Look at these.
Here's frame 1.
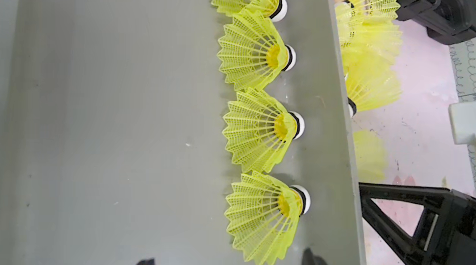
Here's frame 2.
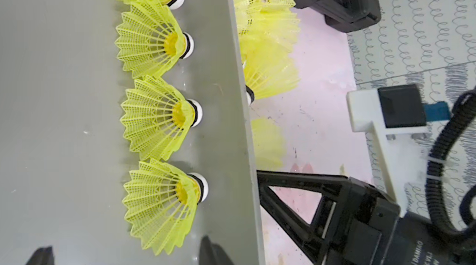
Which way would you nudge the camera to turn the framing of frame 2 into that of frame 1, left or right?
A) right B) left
B
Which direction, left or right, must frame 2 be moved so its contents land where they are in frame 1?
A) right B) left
A
